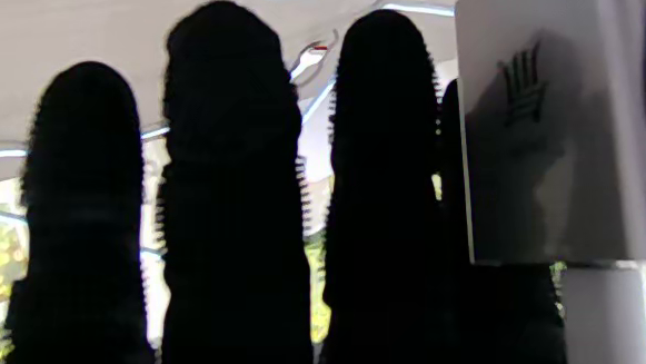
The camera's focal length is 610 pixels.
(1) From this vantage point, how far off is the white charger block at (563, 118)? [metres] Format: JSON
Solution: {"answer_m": 0.087}
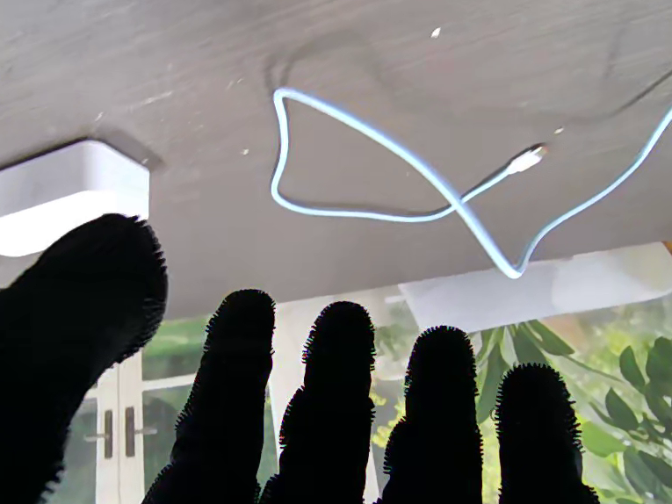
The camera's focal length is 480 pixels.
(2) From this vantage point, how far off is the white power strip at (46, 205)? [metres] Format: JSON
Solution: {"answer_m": 0.243}
